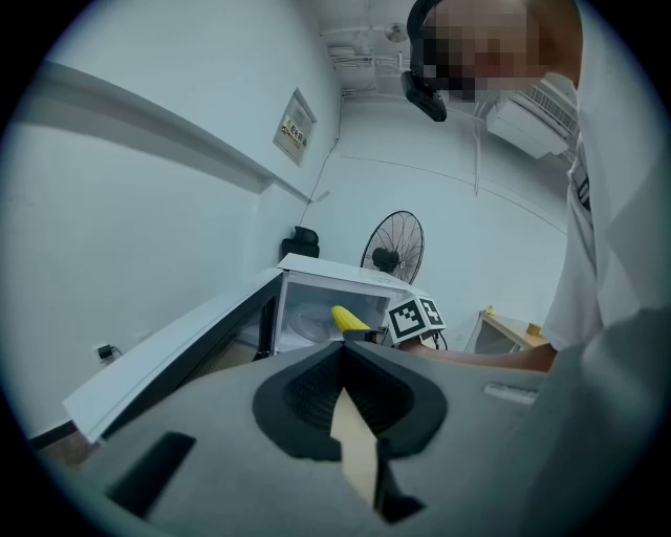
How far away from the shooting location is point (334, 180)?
1.729 metres

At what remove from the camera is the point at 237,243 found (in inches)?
43.30

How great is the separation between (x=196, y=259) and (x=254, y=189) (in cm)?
67.8

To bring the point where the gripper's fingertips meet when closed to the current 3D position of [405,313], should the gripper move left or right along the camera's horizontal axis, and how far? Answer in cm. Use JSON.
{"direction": "right", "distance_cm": 10.4}

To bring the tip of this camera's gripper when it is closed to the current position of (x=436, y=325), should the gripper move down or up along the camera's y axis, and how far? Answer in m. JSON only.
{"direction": "down", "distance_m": 0.046}

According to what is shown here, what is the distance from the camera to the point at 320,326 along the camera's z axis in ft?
1.706

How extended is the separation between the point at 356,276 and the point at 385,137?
195.6 cm

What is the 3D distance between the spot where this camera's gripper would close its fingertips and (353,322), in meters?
0.265

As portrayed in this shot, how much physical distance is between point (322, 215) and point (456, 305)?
1882mm

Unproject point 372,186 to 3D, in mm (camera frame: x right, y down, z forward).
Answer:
(381, -899, 1639)

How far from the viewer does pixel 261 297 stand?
0.219 meters

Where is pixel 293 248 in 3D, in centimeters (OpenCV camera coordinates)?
(-43.7, -17.7, 148.0)

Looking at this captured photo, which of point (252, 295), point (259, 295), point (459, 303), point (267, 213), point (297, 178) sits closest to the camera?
point (252, 295)

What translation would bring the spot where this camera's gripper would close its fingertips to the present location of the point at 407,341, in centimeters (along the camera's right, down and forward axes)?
(10.7, 7.3, 12.9)

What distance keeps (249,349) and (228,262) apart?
106.6 centimetres

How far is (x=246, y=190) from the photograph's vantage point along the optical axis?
3.380ft

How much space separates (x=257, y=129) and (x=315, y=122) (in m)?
0.838

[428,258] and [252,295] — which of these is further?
[428,258]

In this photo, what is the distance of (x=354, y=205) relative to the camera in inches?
67.03

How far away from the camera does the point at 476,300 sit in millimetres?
1488

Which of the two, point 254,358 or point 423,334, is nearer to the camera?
point 423,334

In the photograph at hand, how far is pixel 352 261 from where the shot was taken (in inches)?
69.29

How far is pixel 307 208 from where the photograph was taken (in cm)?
176.3

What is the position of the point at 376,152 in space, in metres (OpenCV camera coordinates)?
(0.446, -1.327, 1.585)

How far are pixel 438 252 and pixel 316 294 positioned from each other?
1.485 metres

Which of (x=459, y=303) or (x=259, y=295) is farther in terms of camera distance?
(x=459, y=303)

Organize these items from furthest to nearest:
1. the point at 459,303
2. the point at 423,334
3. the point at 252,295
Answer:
the point at 459,303
the point at 423,334
the point at 252,295
